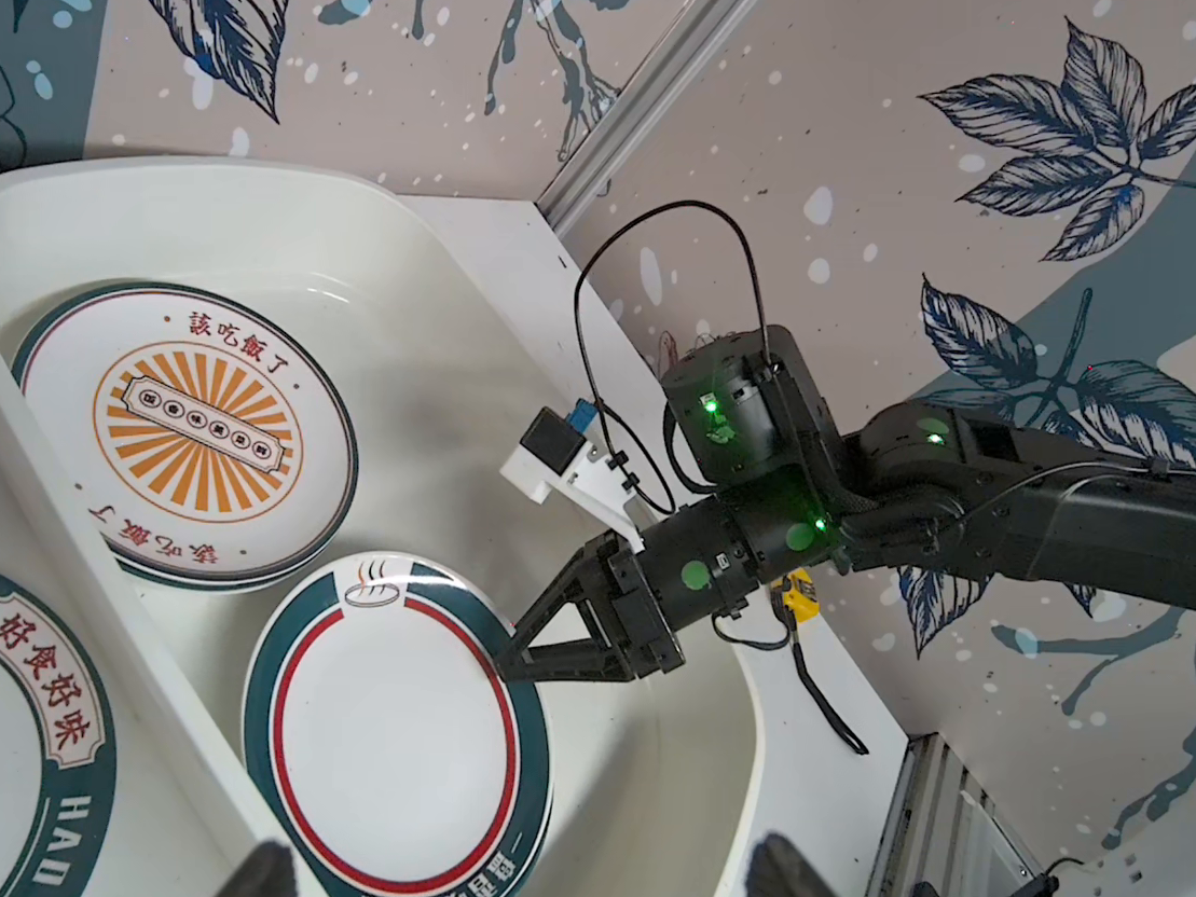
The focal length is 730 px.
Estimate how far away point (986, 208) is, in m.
0.666
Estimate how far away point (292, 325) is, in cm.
51.7
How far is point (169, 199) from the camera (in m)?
0.413
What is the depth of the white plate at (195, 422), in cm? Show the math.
Physical size: about 18.1 cm
Edge pixels: (121, 285), (280, 576)
Size in pixels = sqrt((280 - 121)^2 + (576 - 285)^2) = 332 px
Distance from the camera = focal length * physical size / size in pixels = 730 * 18.1 / 332 = 39.8 cm
